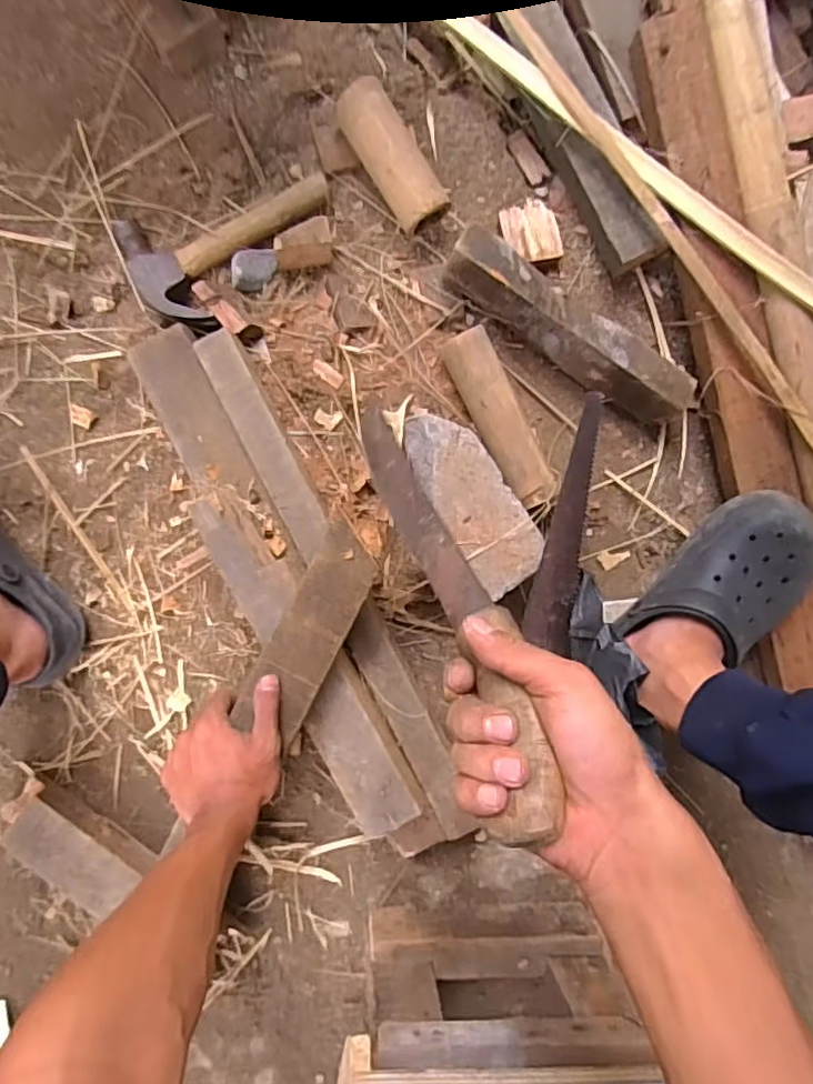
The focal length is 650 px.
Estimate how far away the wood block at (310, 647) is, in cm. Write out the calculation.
Edges: (347, 524), (241, 729)
Real span across the view ≈ 19.7 cm
Span in pixels = √((347 - 241)² + (729 - 524)²) = 231 px
Distance from the camera = focal length × real span / span in pixels = 650 × 19.7 / 231 = 55.4 cm
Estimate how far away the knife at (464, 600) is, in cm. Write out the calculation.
Edges: (379, 406), (522, 846)
Real span across the view ≈ 29.0 cm
Span in pixels = √((522 - 379)² + (846 - 406)²) = 463 px
Distance from the camera = focal length × real span / span in pixels = 650 × 29.0 / 463 = 40.7 cm
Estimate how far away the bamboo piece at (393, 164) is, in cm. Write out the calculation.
Edges: (347, 86), (430, 217)
Real span across the view ≈ 15.3 cm
Span in pixels = √((430 - 347)² + (217 - 86)²) = 155 px
Distance from the camera = focal length × real span / span in pixels = 650 × 15.3 / 155 = 64.2 cm
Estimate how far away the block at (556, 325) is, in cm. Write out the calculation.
Edges: (452, 250), (681, 413)
Real span across the view ≈ 28.6 cm
Span in pixels = √((681 - 452)² + (413 - 250)²) = 281 px
Distance from the camera = focal length × real span / span in pixels = 650 × 28.6 / 281 = 66.2 cm
